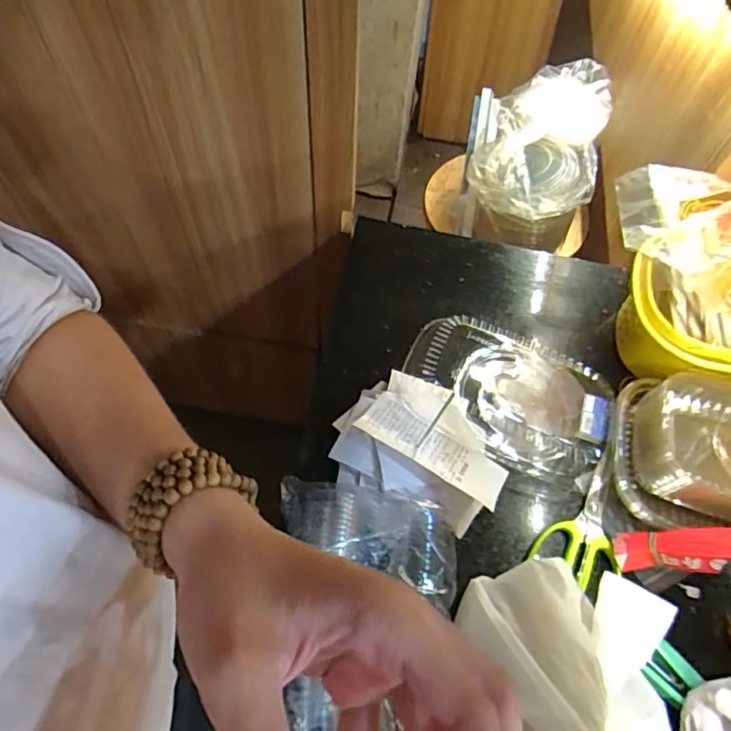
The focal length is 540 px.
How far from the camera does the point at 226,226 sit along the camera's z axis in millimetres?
772

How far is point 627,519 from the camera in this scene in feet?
1.78

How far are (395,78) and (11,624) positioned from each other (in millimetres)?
1525

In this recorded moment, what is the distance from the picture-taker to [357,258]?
0.74 meters

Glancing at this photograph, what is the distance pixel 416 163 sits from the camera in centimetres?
175.7

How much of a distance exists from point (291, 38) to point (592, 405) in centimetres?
49.8

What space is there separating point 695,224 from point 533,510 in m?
0.32

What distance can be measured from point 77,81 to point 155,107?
0.09 m

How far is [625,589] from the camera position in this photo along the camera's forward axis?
453 millimetres

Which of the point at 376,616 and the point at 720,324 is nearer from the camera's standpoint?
the point at 376,616

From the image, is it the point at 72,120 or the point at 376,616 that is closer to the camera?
the point at 376,616

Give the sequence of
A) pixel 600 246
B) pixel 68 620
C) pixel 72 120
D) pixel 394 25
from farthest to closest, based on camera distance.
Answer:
pixel 394 25 > pixel 600 246 > pixel 72 120 > pixel 68 620

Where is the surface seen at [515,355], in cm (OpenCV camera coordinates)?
(17.0, -1.2, 61.1)

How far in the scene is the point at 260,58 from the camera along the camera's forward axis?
561mm

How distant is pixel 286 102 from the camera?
1.947ft

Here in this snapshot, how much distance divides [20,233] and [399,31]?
4.262ft

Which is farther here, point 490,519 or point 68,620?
point 490,519

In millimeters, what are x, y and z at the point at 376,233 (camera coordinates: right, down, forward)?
(15, -181, 738)

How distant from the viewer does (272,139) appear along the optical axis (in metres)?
0.63

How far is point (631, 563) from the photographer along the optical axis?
502mm

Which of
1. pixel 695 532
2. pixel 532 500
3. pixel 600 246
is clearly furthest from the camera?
pixel 600 246

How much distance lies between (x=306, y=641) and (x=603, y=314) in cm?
61.0

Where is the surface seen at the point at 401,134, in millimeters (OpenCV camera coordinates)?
(107, -689, 1610)
